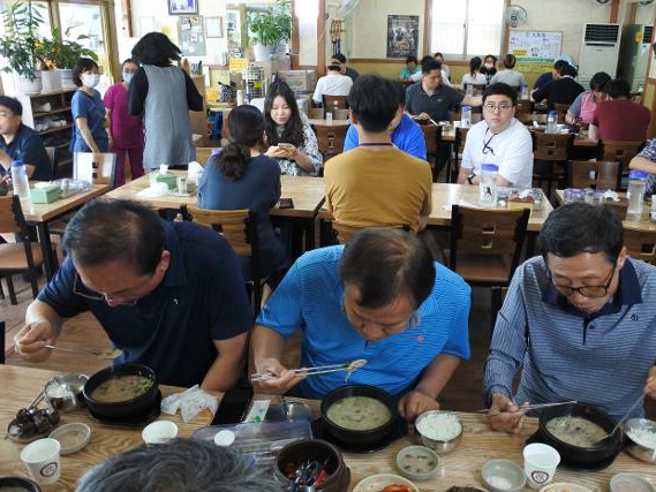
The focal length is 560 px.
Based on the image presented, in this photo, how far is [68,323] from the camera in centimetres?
375

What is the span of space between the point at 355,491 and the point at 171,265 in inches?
33.7

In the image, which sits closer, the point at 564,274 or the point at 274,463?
the point at 274,463

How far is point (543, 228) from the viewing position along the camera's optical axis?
5.11 feet

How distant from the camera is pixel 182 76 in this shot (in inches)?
192

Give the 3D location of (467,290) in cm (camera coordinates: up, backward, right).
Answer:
(-14, -173, 43)

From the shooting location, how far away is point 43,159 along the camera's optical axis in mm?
4380

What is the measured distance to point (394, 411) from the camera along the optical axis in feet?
4.71

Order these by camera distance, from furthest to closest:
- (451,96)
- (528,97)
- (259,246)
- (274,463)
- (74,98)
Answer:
(528,97), (451,96), (74,98), (259,246), (274,463)

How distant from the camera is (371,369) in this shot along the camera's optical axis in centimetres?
175

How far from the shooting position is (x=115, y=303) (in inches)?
63.6

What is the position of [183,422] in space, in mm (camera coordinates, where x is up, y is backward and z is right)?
(-458, -1469, -373)

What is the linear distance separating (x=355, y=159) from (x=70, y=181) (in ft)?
7.63

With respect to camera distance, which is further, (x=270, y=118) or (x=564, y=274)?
(x=270, y=118)

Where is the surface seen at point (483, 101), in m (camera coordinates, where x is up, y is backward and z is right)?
(1.06, -4.09, 1.14)

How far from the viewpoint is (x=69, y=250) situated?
143 centimetres

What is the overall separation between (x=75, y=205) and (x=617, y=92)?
5.12m

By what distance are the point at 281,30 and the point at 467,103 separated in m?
3.00

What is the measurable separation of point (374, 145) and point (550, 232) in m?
1.48

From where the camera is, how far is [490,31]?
11.5 m

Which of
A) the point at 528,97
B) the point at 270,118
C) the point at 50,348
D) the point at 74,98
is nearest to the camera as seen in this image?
the point at 50,348

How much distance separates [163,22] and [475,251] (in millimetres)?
7331

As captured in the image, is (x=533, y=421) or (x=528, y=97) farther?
(x=528, y=97)
